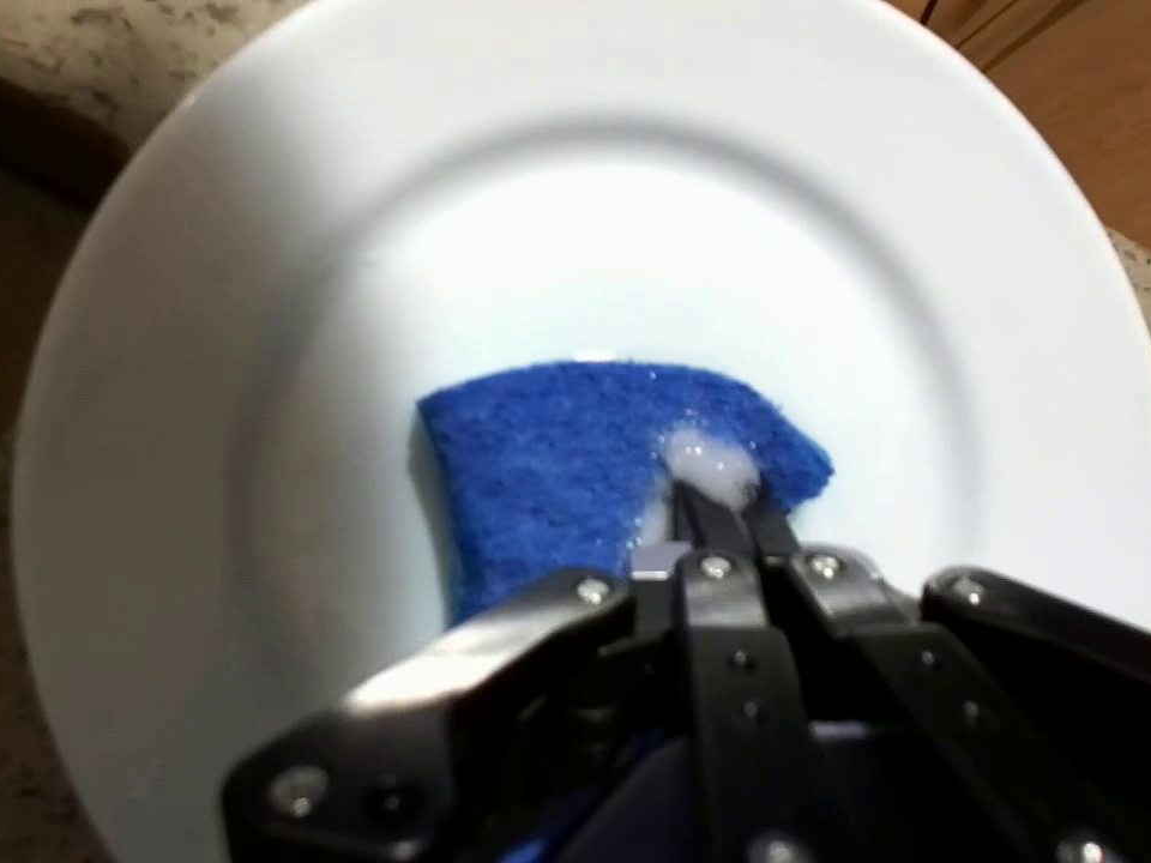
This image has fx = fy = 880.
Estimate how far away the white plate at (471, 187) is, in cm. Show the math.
Actual span ≈ 21.1 cm
Edges: (15, 490), (1100, 229)
Span in the image = √((1100 − 15)² + (490 − 229)²) = 1116 px
Depth = focal length × actual span ÷ span in the image = 880 × 21.1 ÷ 1116 = 16.6 cm
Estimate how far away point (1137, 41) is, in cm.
57.1
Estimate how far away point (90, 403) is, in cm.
15.2
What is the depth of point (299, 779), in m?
0.086
